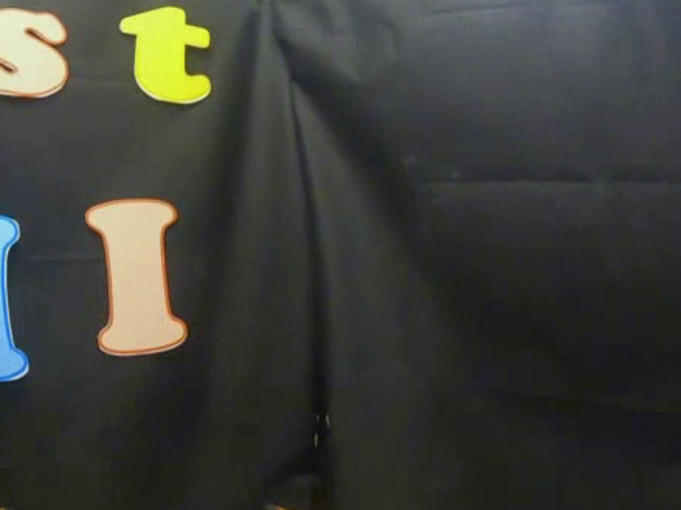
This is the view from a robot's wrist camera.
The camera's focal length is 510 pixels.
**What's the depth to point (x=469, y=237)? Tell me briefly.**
64.6 centimetres from the camera.

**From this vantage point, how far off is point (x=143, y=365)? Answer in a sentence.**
It's roughly 83.4 centimetres from the lens.

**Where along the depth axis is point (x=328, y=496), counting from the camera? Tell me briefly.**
Looks like 71.3 centimetres.

